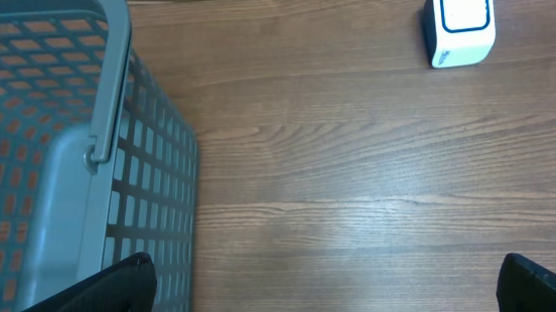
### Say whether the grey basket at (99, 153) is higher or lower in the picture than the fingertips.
Higher.

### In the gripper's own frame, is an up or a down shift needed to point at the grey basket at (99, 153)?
Down.

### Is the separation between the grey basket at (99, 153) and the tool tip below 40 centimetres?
Yep.

